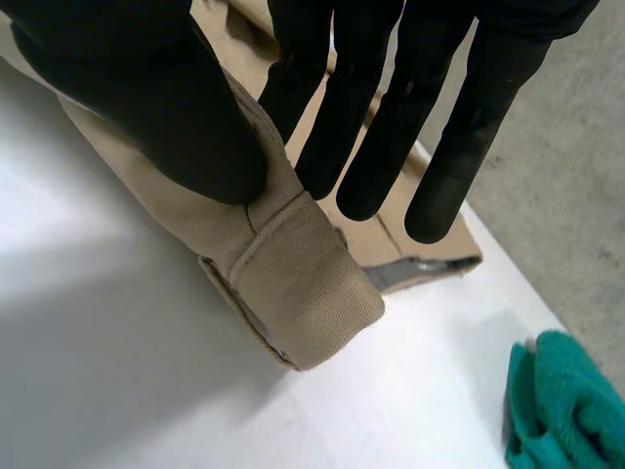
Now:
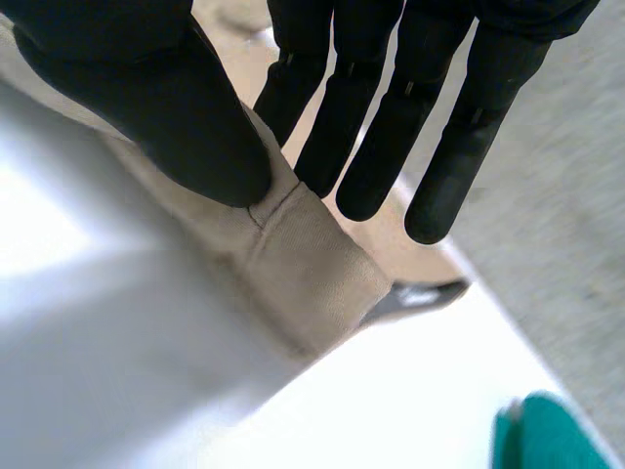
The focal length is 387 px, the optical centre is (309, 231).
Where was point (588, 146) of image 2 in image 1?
[603, 113]
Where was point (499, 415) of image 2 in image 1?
[515, 346]
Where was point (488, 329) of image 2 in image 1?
[505, 283]
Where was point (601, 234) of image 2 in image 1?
[614, 197]
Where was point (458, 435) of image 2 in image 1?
[479, 354]
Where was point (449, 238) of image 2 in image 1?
[466, 207]
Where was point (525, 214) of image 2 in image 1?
[542, 180]
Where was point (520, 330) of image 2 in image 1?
[534, 290]
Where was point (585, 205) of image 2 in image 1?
[599, 170]
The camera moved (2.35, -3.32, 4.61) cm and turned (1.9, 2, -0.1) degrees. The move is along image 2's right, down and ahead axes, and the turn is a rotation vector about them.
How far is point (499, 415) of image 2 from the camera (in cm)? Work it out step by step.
Same point in image 1: (515, 346)
Lens distortion: small
Corrected for the turn = (515, 346) rotated by (-1.9, -2, 0.1) degrees = (500, 358)
Disparity in y = 358 − 415 = -57 px
Pixels from centre = 358 − 231 = 127 px
Depth = (focal length × move down − pixels from centre × move ahead) ÷ disparity = (387 × (-3.32) − 127 × 4.61) ÷ (-57) = (-1284.84 − 585.47) ÷ (-57) = -1870.31 ÷ (-57) = 32.8 cm
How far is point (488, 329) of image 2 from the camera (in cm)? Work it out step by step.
Same point in image 1: (505, 283)
Lens distortion: small
Corrected for the turn = (505, 283) rotated by (-1.9, -2, 0.1) degrees = (489, 295)
Disparity in y = 295 − 329 = -34 px
Pixels from centre = 295 − 231 = 64 px
Depth = (focal length × move down − pixels from centre × move ahead) ÷ disparity = (387 × (-3.32) − 64 × 4.61) ÷ (-34) = (-1284.84 − 295.04) ÷ (-34) = -1579.88 ÷ (-34) = 46.5 cm
